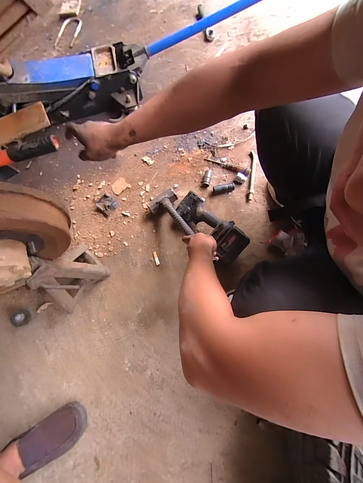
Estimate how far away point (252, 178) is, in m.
0.774
